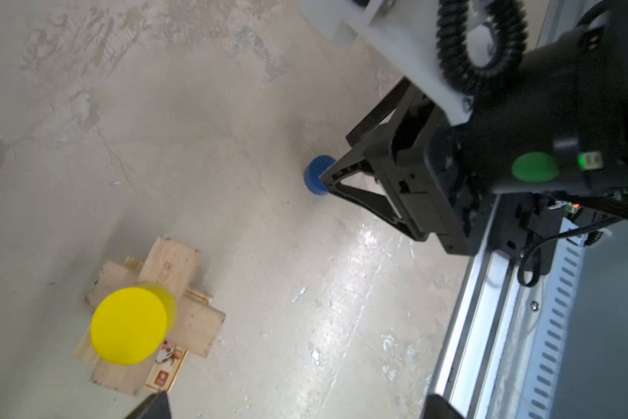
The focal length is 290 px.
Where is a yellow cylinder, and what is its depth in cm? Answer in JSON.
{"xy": [131, 324], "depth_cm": 12.4}
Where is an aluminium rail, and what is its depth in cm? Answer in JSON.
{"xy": [482, 324], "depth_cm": 28.4}
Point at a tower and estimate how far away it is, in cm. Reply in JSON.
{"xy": [185, 297], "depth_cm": 17.4}
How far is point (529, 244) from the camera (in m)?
0.294
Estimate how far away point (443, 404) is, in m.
0.082
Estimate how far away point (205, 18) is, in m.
0.258
